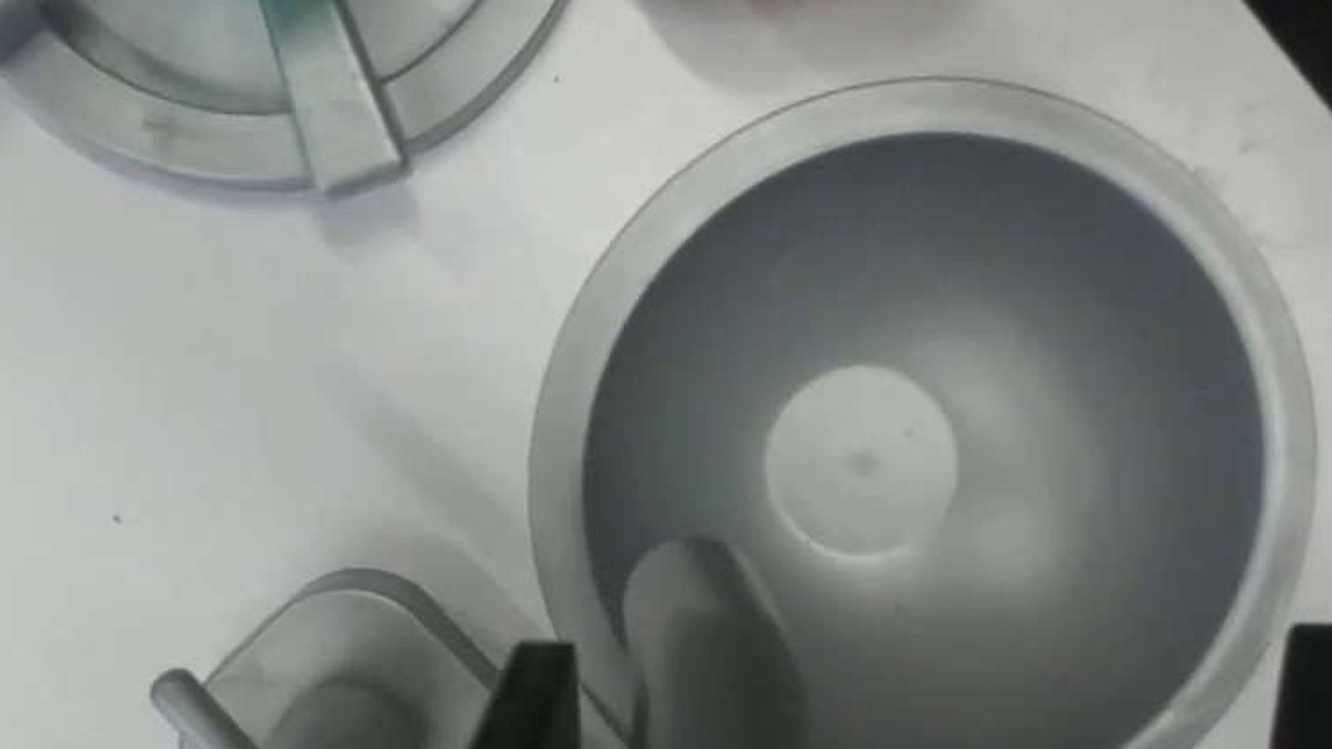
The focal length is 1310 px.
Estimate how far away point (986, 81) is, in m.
0.273
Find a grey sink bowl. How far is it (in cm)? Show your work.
Position in the image: (920, 106)
Opposite edges: (595, 266), (1256, 661)
Apparent size = sqrt((1256 - 595)^2 + (661 - 266)^2) = 770 px
Real size ≈ 16.5 cm
Depth = focal length * real size / apparent size = 1310 * 16.5 / 770 = 28.1 cm
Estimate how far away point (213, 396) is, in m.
0.276
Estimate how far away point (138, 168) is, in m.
0.269
